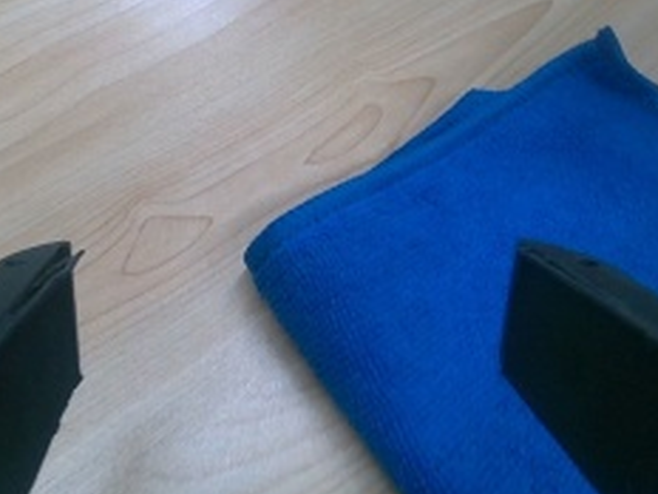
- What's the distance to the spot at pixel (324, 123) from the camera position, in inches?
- Along the camera's viewing axis, the spot at pixel (324, 123) is 8.3 inches out.
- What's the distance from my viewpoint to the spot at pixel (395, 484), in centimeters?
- Looking through the camera, the spot at pixel (395, 484) is about 15.5 centimeters away.
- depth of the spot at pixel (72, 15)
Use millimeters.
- In camera coordinates, the spot at pixel (72, 15) has a depth of 214 millimeters.
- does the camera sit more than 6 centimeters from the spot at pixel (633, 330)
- yep
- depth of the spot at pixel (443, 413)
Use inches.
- Relative to the camera, the spot at pixel (443, 413) sits at a depth of 6.4 inches.
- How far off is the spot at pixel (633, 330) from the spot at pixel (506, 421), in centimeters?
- The estimated distance from the spot at pixel (633, 330) to the spot at pixel (506, 421) is 9.3 centimeters.
